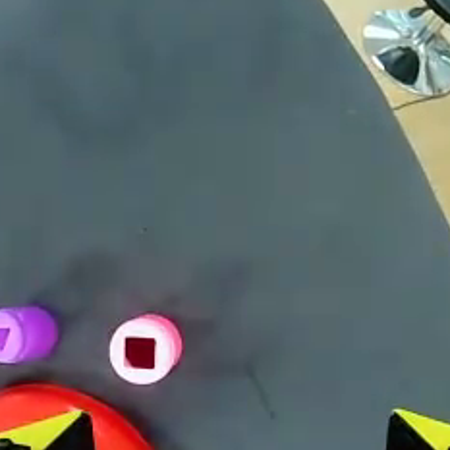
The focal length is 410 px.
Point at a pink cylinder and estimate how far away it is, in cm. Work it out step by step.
Position in the image: (147, 344)
Endpoints: (121, 324), (169, 372)
Apparent size = sqrt((169 - 121)^2 + (372 - 324)^2) = 68 px
Physical size ≈ 3.6 cm
Distance = focal length * physical size / apparent size = 410 * 3.6 / 68 = 21.7 cm
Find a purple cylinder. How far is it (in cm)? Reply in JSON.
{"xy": [14, 335], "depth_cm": 20.0}
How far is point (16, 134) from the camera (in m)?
0.259
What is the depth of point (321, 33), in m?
0.293
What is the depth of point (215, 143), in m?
0.275
